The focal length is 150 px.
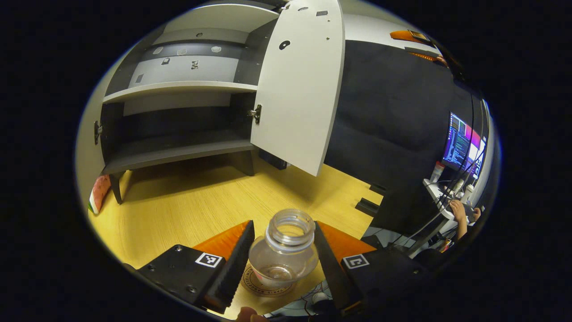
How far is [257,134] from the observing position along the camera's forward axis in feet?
1.205

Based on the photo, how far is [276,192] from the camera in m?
0.404

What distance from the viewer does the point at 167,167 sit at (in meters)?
0.421

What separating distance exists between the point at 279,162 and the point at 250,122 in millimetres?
203

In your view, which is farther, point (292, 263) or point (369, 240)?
point (369, 240)

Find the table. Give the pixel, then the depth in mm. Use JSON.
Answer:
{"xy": [178, 209], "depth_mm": 261}

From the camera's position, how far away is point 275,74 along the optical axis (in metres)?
0.288

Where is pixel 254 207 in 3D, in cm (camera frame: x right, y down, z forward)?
(-7.7, 12.3, 33.1)

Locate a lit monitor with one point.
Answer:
(460, 145)

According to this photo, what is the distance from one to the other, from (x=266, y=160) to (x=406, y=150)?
2.902ft

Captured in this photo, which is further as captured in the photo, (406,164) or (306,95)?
(406,164)

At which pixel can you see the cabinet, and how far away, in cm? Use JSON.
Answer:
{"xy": [178, 152], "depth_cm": 27.0}

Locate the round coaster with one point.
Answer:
(257, 288)

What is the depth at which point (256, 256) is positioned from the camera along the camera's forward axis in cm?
9.7

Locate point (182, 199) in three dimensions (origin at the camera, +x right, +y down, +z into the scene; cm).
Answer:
(-27.3, 11.0, 29.8)

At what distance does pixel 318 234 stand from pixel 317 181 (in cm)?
38.1

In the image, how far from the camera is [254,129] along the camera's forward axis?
1.235ft

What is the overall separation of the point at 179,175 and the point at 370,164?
1083mm

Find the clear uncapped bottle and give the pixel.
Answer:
[286,250]

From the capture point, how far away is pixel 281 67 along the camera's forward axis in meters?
0.273

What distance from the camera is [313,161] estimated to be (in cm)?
26.2

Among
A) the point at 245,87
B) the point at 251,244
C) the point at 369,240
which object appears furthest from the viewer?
the point at 369,240
